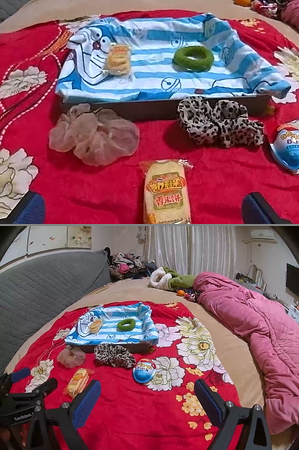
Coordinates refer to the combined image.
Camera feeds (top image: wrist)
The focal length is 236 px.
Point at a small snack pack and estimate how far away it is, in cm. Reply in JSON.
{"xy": [118, 58], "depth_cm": 38.4}
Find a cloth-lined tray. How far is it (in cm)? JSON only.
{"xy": [149, 109], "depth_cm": 31.0}
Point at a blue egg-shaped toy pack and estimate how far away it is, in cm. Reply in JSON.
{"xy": [290, 148], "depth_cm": 24.1}
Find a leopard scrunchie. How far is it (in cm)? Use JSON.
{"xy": [219, 122], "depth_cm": 27.3}
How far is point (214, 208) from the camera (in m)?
0.215
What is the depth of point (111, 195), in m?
0.234
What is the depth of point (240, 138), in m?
0.279
